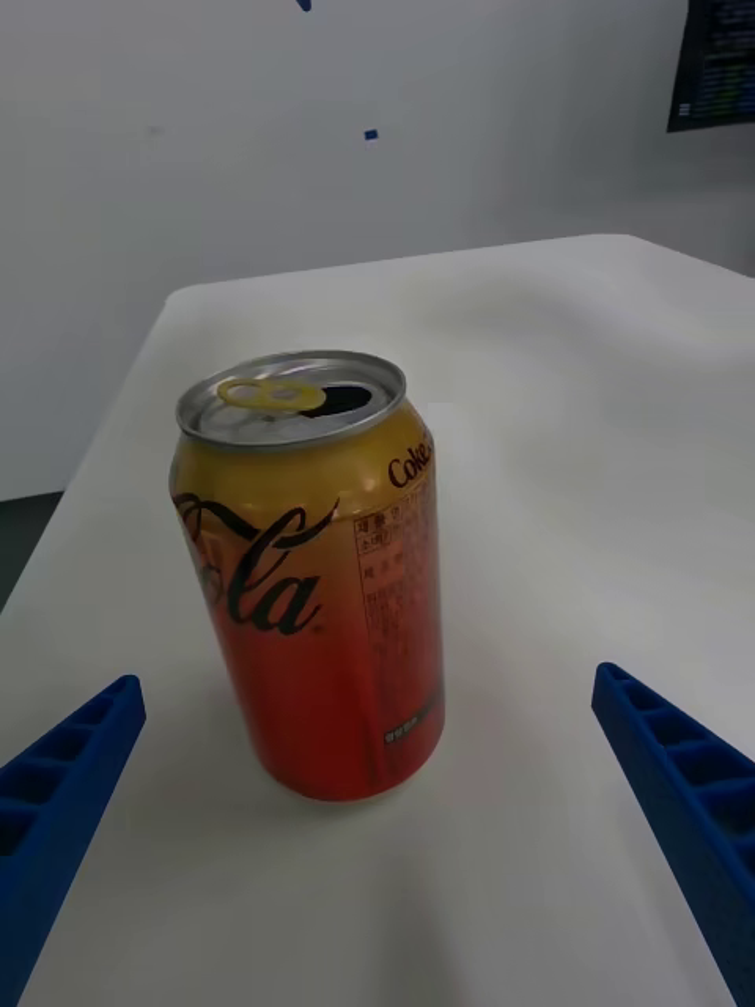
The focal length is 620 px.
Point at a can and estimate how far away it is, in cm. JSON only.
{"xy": [310, 523], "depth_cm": 12.9}
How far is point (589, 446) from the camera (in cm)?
36.3
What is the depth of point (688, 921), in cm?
15.3
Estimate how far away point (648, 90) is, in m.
1.330
